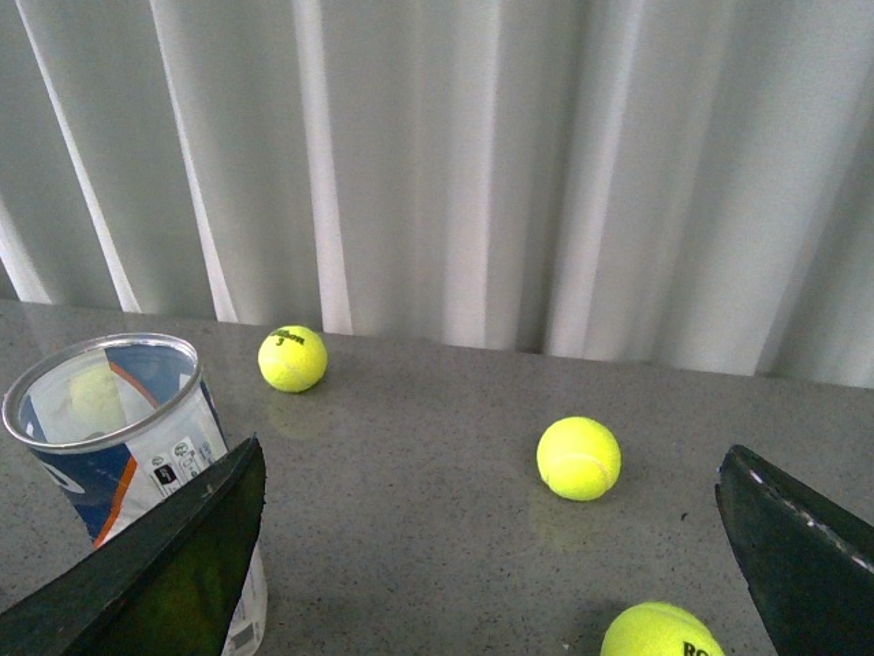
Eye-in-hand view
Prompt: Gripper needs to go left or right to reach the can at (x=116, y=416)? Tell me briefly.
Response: The answer is left.

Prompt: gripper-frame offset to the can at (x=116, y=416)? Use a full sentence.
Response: The gripper should go 16.3 cm to the left, 9.4 cm down and 12.9 cm forward.

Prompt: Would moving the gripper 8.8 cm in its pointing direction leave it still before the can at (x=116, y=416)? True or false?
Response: True

